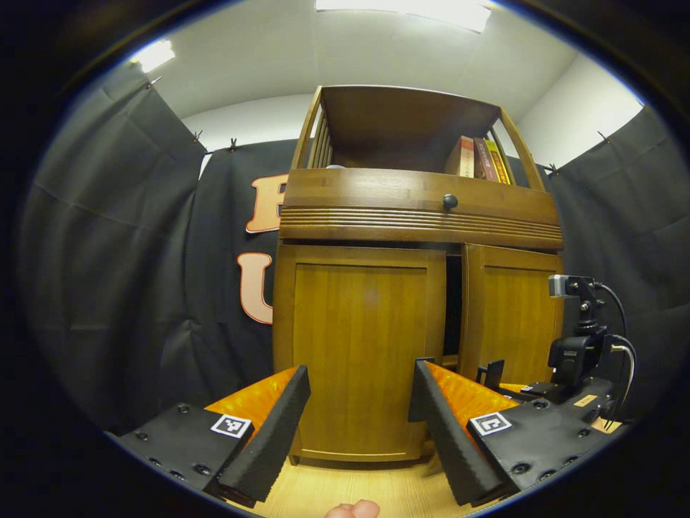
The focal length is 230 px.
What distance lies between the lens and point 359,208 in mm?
366

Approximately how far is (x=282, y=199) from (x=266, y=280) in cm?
37.6

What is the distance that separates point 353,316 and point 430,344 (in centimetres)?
14.1

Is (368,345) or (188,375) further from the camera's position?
(188,375)

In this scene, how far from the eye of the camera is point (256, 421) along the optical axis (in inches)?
2.86

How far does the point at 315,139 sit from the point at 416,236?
0.463 meters

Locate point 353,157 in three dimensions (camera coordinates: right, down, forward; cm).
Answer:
(3.0, -45.5, 82.5)

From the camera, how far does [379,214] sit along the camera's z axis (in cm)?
36.1

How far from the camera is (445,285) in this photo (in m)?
0.350

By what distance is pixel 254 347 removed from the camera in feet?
2.749

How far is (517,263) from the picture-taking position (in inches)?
13.06

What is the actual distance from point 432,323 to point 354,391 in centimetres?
18.8

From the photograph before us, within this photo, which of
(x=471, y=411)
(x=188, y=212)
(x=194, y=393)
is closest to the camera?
(x=471, y=411)

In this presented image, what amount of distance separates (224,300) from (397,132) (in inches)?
40.44

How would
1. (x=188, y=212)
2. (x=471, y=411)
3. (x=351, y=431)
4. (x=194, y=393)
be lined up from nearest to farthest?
(x=471, y=411), (x=351, y=431), (x=194, y=393), (x=188, y=212)

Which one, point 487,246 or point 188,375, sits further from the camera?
point 188,375

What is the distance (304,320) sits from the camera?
353 mm

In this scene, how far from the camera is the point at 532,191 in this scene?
0.348m

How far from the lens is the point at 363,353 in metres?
0.342

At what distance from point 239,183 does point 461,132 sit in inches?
38.85

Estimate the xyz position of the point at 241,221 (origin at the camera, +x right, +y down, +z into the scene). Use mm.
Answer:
(-452, -186, 915)

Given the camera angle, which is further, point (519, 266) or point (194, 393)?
point (194, 393)

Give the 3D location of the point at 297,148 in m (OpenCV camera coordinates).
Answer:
(-0.107, -0.271, 0.439)
